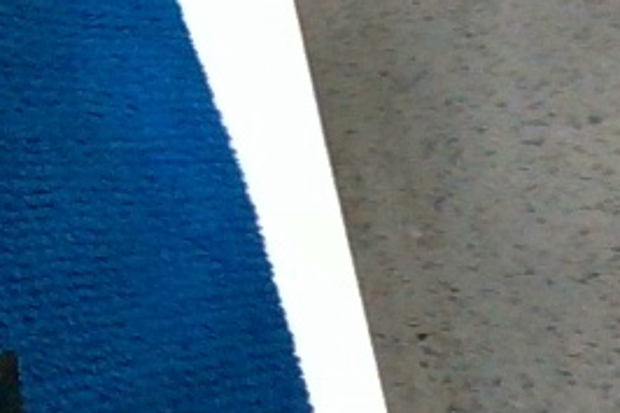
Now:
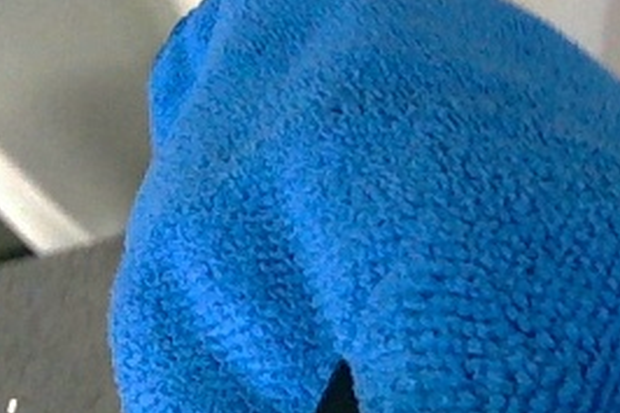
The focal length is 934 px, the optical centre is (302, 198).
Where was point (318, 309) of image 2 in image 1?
moved
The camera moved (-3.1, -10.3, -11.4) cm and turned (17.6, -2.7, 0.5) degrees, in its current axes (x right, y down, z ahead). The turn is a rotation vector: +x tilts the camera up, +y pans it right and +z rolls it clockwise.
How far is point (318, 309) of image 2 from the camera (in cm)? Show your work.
Match in image 1: it moved, so can't triangulate
Depth by eye ≈ 10.7 cm
